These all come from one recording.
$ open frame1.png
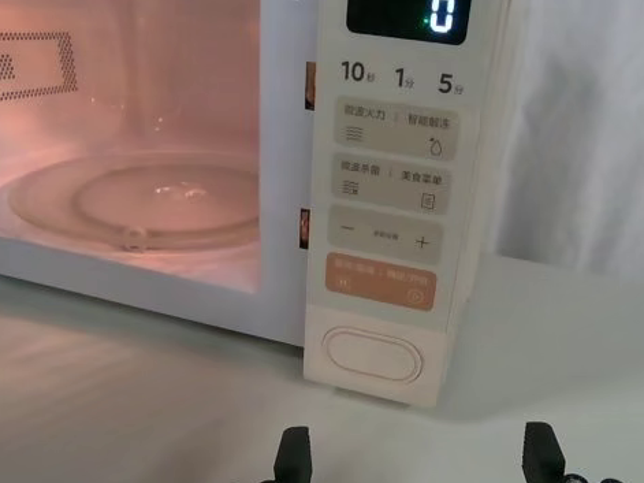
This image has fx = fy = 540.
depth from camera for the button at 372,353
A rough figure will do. About 303mm.
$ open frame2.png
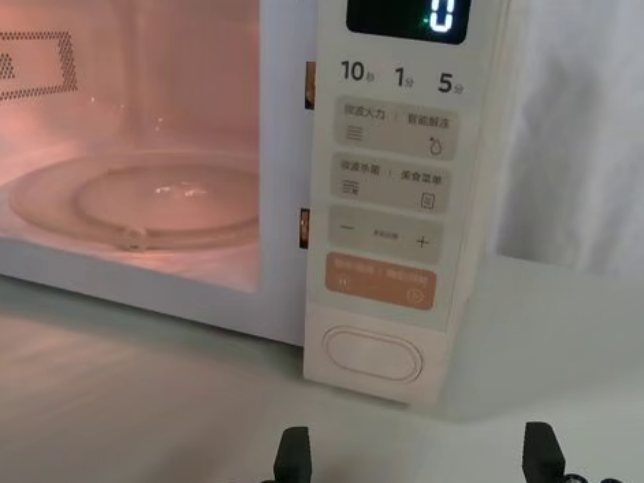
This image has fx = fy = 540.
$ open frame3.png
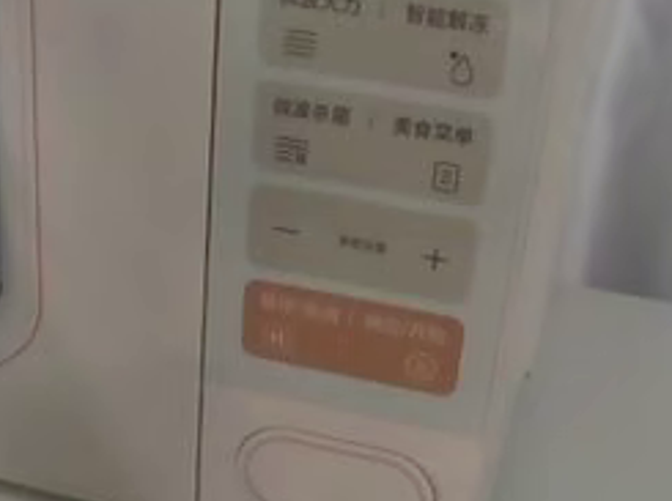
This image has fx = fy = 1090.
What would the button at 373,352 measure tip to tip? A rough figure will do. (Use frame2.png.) I'd guess 58mm.
